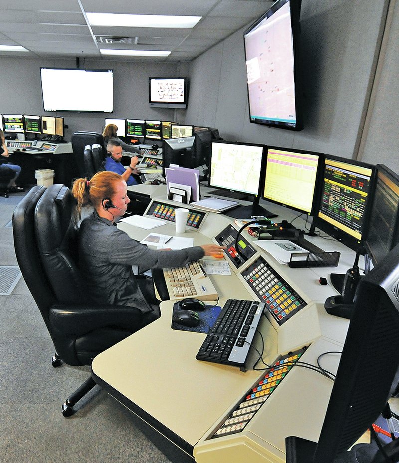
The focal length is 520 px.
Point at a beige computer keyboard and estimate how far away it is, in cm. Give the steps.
Location: (189, 282)
Endpoints: (163, 274), (217, 291)
Size in pixels = sqrt((217 - 163)**2 + (291 - 274)**2) = 57 px
Actual size ~ 24.9 cm
Depth = focal length * actual size / size in pixels = 520 * 24.9 / 57 = 227.2 cm
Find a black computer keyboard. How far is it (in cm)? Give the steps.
Location: (232, 333)
Endpoints: (214, 362), (253, 300)
Size in pixels = sqrt((253 - 214)**2 + (362 - 300)**2) = 73 px
Actual size ~ 26.9 cm
Depth = focal length * actual size / size in pixels = 520 * 26.9 / 73 = 191.6 cm
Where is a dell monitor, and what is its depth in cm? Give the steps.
Location: (238, 174)
Endpoints: (228, 142), (250, 218)
Size in pixels = sqrt((250 - 228)**2 + (218 - 142)**2) = 79 px
Actual size ~ 48.0 cm
Depth = focal length * actual size / size in pixels = 520 * 48.0 / 79 = 315.9 cm
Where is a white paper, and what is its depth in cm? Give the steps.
Location: (280, 248)
Endpoints: (254, 242), (308, 251)
Size in pixels = sqrt((308 - 254)**2 + (251 - 242)**2) = 55 px
Actual size ~ 24.2 cm
Depth = focal length * actual size / size in pixels = 520 * 24.2 / 55 = 228.8 cm
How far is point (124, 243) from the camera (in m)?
2.29
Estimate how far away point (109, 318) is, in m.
2.19
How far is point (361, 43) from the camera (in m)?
2.51
